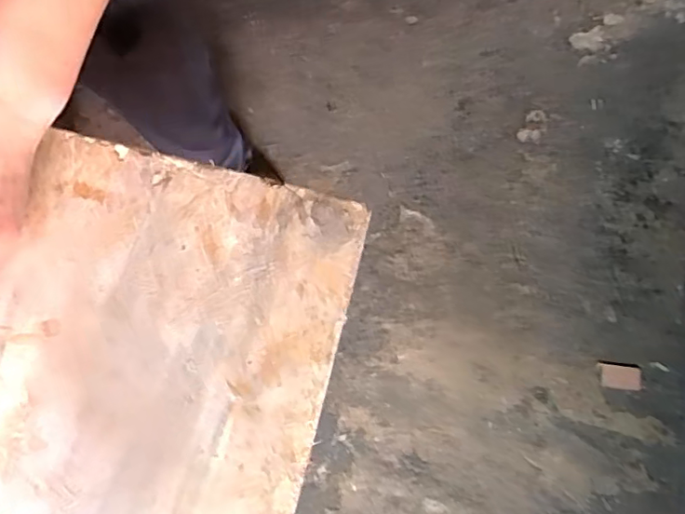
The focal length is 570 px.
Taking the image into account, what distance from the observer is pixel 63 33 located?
305 millimetres

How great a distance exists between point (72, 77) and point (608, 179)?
42.71 inches

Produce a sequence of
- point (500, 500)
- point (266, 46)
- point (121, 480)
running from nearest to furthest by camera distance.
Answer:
point (121, 480) → point (500, 500) → point (266, 46)

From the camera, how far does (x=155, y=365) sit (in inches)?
13.96

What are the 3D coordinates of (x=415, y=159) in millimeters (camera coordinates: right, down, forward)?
(152, -203, 1201)

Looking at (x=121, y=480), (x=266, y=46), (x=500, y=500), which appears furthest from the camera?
(x=266, y=46)

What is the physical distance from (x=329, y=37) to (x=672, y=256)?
82.4 cm

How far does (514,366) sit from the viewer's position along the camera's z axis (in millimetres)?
1134

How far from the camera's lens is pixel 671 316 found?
1109mm

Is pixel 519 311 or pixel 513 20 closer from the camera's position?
pixel 519 311

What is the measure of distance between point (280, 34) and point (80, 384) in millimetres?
1040

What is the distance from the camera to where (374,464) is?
1.11 m

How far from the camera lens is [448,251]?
1.17 metres

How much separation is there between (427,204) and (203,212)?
85.5 centimetres

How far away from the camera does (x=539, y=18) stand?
1257mm

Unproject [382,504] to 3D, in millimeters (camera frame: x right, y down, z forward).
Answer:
(77, 474, 1099)

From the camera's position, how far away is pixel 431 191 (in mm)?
1182

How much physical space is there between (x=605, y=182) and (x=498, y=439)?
0.55 meters

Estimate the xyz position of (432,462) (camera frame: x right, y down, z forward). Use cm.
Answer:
(17.2, 39.5, 110.6)

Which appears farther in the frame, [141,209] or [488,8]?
[488,8]

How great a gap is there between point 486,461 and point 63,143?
0.98 m

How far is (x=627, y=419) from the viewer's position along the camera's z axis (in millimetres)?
1114

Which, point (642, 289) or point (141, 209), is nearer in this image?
point (141, 209)
